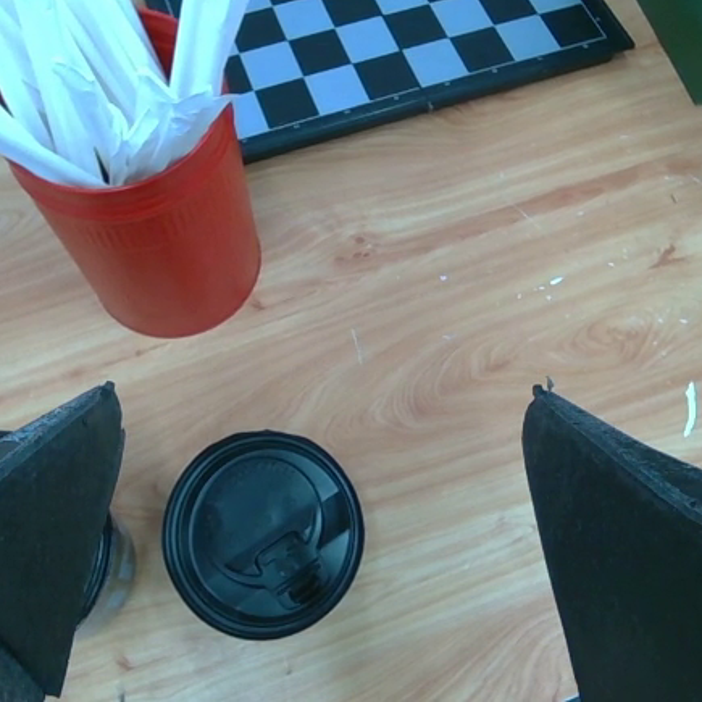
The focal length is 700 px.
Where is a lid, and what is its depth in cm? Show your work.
Pixel: (262, 515)
Edge pixels: (217, 442), (309, 626)
Apparent span = √((309 - 217)² + (626 - 442)²) = 206 px
Real span ≈ 9.2 cm
Distance = focal length · real span / apparent span = 700 · 9.2 / 206 = 31.3 cm
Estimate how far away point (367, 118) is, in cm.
46.6
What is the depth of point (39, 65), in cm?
27.3
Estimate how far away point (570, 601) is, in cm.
12.0
